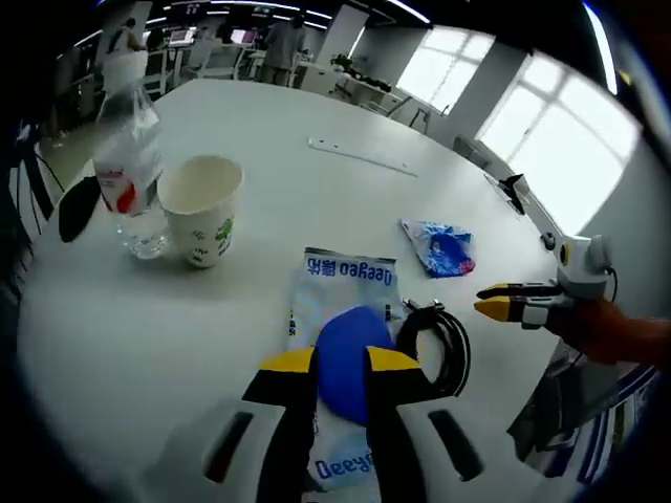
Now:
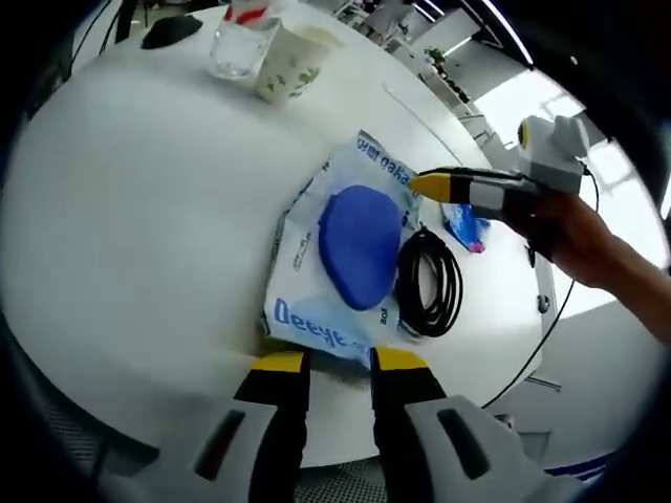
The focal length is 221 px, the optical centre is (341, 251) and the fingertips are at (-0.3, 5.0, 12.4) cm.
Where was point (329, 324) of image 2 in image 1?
[359, 452]
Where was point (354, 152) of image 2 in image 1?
[311, 281]
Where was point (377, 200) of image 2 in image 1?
[355, 319]
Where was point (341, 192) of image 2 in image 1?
[318, 338]
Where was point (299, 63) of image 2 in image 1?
[206, 234]
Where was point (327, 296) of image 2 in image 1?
[348, 433]
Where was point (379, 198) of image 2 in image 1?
[355, 316]
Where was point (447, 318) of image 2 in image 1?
[460, 372]
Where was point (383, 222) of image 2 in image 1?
[368, 335]
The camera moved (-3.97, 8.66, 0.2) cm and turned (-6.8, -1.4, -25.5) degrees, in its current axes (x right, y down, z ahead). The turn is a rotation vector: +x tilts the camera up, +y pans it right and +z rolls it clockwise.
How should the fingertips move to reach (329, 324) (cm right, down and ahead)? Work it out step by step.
Same point in image 1: (359, 452)
Lens distortion: too large to triangulate
Depth: about 13.2 cm
Right of the camera: about -0.8 cm
Down from the camera: about 4.6 cm
From the fingertips = (right, down, depth) - fingertips = (-0.8, 4.6, 13.2) - (-0.3, 5.0, 12.4) = (-0.5, -0.4, 0.8) cm
Would closing now pinch that exact spot? maybe
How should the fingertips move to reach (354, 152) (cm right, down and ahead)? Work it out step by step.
Same point in image 1: (311, 281)
Lens distortion: too large to triangulate
Depth: about 20.2 cm
Right of the camera: about 1.3 cm
Down from the camera: about -9.7 cm
From the fingertips = (right, down, depth) - fingertips = (1.3, -9.7, 20.2) - (-0.3, 5.0, 12.4) = (1.6, -14.7, 7.8) cm
Would closing now pinch that exact spot? no
